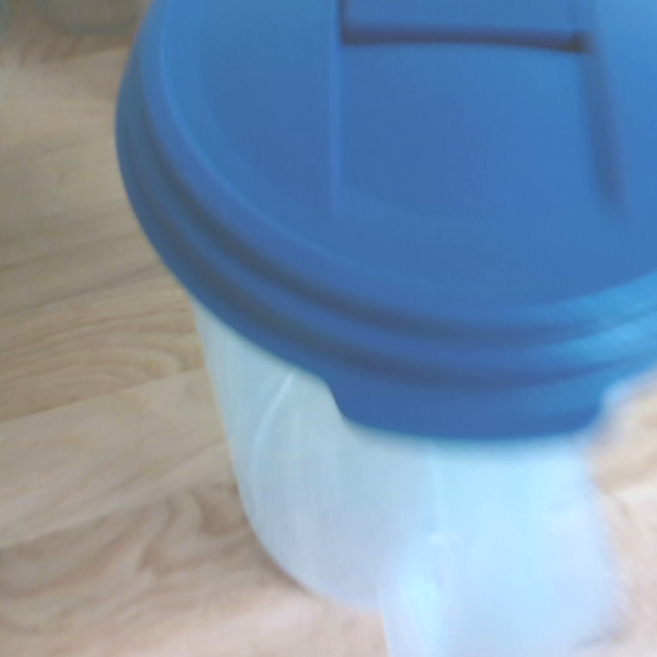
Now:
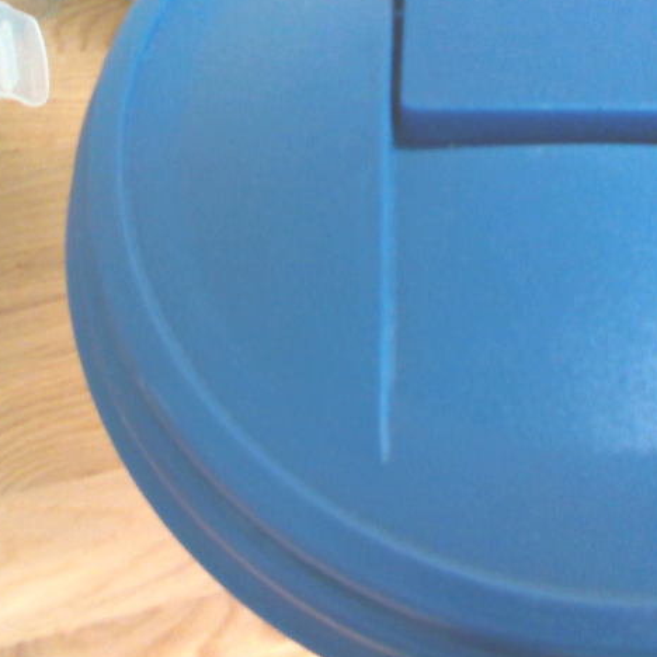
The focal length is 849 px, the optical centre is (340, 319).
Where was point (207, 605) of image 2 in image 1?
[149, 513]
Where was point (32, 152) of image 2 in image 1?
out of view
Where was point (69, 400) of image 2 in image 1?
[20, 351]
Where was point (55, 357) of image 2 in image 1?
[6, 316]
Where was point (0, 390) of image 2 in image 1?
out of view
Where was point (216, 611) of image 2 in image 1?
[158, 517]
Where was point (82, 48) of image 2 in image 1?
[20, 66]
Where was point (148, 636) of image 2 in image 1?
[97, 540]
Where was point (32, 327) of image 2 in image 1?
out of view
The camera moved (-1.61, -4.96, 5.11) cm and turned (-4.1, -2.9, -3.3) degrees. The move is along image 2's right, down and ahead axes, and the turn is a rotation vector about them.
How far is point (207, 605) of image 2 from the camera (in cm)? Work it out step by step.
Match in image 1: (149, 513)
Lens distortion: small
Corrected for the turn = (149, 513) rotated by (4.1, 2.9, 3.3) degrees = (187, 439)
Shift in y = 439 − 605 = -166 px
Pixels from centre = 439 − 319 = 120 px
Depth = (focal length × move down − pixels from centre × move ahead) / shift = (849 × (-4.96) − 120 × 5.11) / (-166) = (-4211.04 − 613.2) / (-166) = -4824.24 / (-166) = 29.1 cm
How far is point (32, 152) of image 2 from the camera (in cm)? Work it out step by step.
Match in image 1: out of view, so can't triangulate
Depth ≈ 36.6 cm
